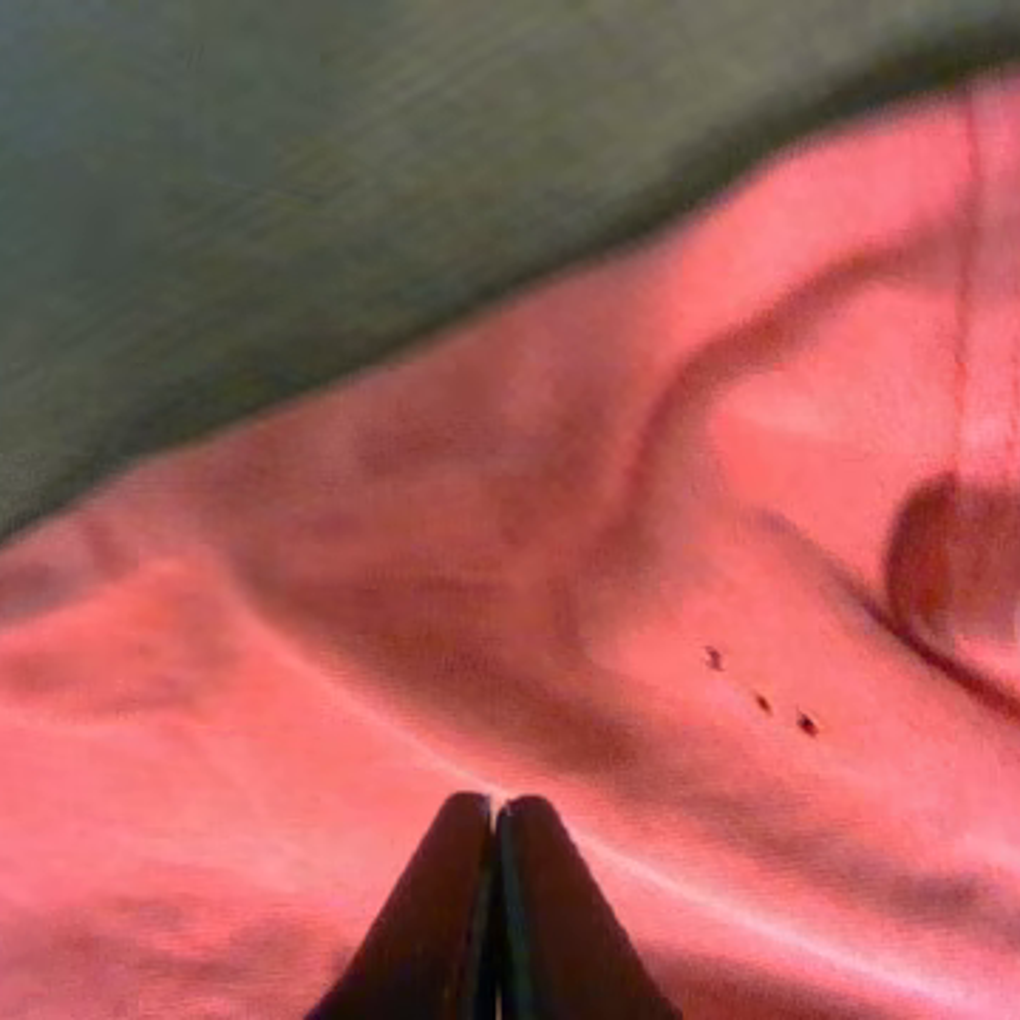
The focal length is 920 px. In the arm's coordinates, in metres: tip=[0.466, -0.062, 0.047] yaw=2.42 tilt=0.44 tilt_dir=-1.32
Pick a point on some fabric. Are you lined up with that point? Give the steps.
Fabric: at (780, 556)
Going straight down, the gripper lands at: (621, 670)
Offset right in the picture ≈ 0.022 m
Offset up in the picture ≈ 0.021 m
Picture right, in the arm's axes = (cos(yaw), sin(yaw)) = (cos(2.42), sin(2.42)) = (-0.751, 0.661)
Picture up, in the arm's axes = (-sin(yaw), cos(yaw)) = (-0.661, -0.751)
Move = offset right × picture right + offset up × picture up = 0.022 × (-0.751, 0.661) + 0.021 × (-0.661, -0.751) = (-0.030, -0.001) m
Goal = tip + move = (0.466, -0.062) + (-0.030, -0.001) = (0.436, -0.063) m
Length of the move = √((-0.030)² + (-0.001)²) = 0.030 m
Lined up (within 0.02 m)? 0.030 ≥ 0.02, so no
